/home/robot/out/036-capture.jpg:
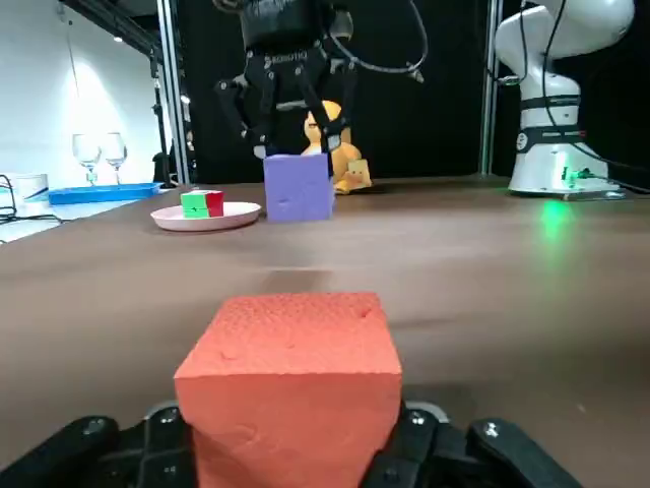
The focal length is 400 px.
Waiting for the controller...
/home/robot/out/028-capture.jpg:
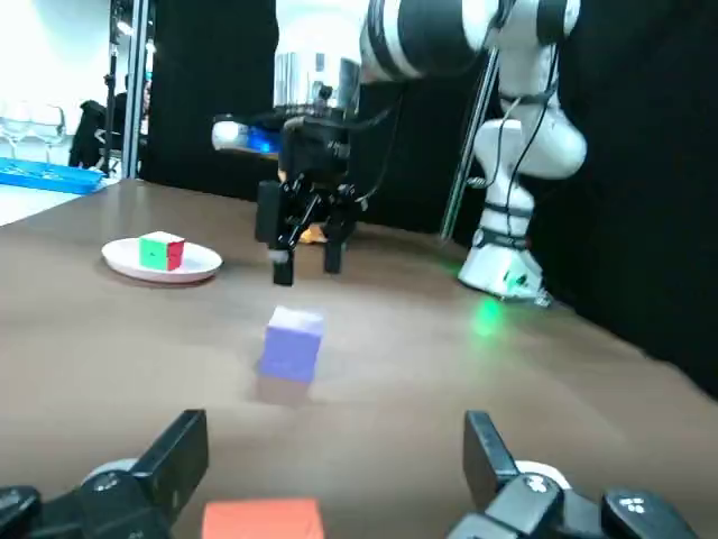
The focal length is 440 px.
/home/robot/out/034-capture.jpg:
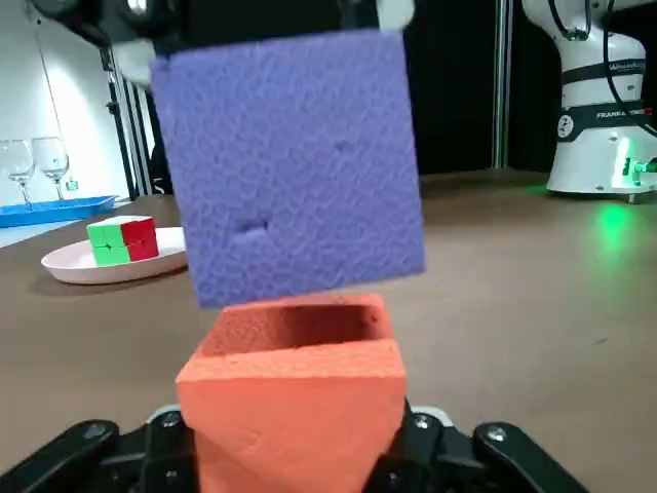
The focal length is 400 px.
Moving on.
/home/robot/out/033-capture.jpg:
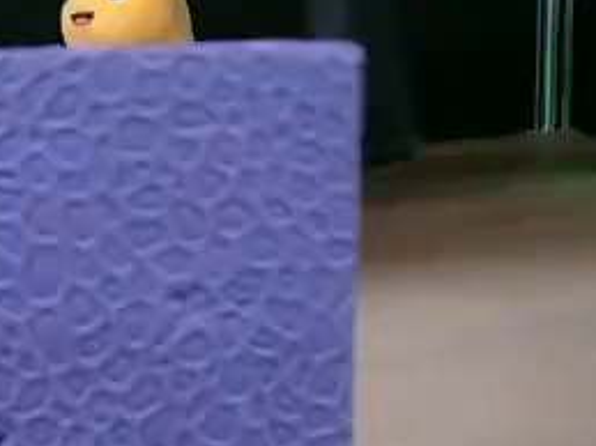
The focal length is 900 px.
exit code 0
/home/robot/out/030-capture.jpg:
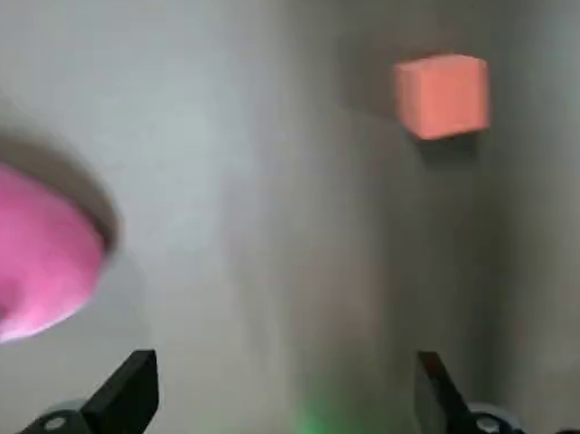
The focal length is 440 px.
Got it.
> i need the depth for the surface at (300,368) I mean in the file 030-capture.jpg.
Approximately 58.2 centimetres.
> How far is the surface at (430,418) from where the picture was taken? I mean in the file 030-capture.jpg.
Approximately 11.7 centimetres.
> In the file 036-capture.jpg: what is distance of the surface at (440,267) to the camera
Approximately 39.5 centimetres.
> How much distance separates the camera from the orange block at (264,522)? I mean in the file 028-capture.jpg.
Approximately 23.1 centimetres.
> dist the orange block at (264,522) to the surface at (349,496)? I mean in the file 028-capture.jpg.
Approximately 12.6 centimetres.
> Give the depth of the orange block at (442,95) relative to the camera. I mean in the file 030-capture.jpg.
Approximately 38.0 centimetres.
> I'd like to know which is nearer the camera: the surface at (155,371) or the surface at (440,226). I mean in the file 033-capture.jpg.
The surface at (155,371).
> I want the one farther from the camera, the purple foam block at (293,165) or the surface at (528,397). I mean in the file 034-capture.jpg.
The surface at (528,397).
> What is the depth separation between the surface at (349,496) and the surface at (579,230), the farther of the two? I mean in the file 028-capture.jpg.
Approximately 69.3 centimetres.
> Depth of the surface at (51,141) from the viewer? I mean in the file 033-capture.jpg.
Approximately 8.3 centimetres.
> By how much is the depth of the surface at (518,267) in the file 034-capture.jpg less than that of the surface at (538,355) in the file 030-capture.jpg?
23.8 centimetres.
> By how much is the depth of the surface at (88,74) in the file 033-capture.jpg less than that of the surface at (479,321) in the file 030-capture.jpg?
48.1 centimetres.
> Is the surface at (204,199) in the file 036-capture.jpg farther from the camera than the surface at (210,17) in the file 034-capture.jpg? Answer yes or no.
No.
